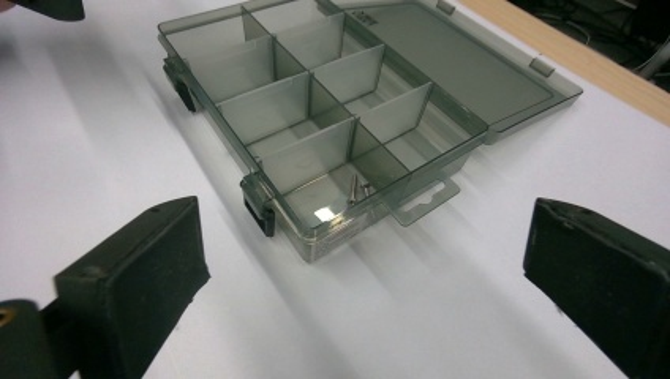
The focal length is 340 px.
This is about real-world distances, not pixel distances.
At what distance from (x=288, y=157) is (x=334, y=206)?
0.045 m

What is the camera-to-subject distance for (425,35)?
1.074ft

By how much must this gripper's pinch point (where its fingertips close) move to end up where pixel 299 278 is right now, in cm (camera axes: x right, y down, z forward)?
(-2.8, 4.2, 7.2)

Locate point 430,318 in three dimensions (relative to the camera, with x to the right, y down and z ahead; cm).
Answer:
(5.0, 6.7, 17.8)

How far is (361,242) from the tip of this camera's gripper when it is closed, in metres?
0.091

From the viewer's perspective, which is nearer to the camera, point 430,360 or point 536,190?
point 430,360

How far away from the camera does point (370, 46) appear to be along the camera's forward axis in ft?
0.853

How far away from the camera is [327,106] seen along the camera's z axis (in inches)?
8.61

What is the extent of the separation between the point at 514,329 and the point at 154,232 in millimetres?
181

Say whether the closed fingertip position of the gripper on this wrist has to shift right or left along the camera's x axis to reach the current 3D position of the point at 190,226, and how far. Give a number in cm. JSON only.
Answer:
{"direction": "left", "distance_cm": 4.4}

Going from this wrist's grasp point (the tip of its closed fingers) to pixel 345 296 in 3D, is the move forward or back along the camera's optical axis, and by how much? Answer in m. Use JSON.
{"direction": "forward", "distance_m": 0.069}

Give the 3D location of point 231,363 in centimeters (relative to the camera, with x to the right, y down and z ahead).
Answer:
(-4.8, 8.2, 15.9)

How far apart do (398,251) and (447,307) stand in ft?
0.127

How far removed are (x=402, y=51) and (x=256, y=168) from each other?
20.5 centimetres

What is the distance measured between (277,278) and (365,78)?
160 millimetres

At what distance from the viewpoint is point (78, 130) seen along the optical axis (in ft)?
0.763

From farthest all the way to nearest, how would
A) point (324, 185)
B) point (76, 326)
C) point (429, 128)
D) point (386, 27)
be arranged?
1. point (386, 27)
2. point (429, 128)
3. point (324, 185)
4. point (76, 326)

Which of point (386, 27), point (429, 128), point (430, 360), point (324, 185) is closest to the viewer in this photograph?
point (430, 360)

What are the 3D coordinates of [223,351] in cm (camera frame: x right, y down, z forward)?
(-5.2, 7.7, 16.2)

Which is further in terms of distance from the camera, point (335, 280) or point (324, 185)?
point (324, 185)

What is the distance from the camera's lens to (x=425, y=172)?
0.184 m

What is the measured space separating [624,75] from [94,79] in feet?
1.630

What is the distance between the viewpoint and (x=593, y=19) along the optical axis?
5.493 feet

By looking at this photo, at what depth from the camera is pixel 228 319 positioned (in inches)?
6.70

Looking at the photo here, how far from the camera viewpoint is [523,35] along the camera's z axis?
38.3cm

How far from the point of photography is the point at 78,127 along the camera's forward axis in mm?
234

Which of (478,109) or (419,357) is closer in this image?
(419,357)
